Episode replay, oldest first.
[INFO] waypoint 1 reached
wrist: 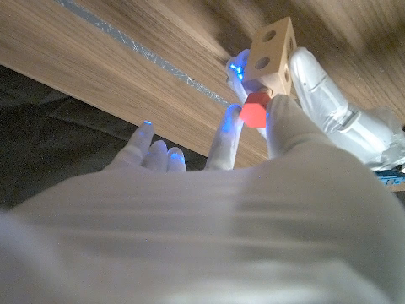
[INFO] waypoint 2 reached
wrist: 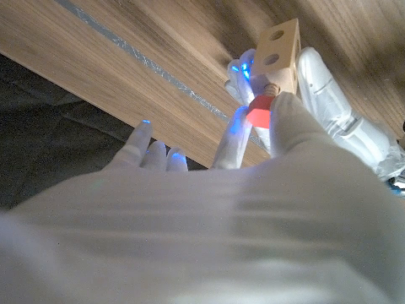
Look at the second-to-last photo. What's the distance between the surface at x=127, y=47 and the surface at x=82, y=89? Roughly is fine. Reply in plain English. Best guess: 0.19 m.
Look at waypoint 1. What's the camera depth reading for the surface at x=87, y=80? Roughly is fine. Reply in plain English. The depth is 0.39 m.
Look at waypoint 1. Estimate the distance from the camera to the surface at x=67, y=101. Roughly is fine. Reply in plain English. Around 0.45 m.
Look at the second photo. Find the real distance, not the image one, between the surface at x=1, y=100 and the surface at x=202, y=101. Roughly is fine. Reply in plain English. Best guess: 0.45 m.
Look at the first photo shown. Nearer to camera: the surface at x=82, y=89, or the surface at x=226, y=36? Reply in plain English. The surface at x=226, y=36 is nearer the lens.
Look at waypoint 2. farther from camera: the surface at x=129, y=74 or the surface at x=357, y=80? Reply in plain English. The surface at x=129, y=74, it's more distant.
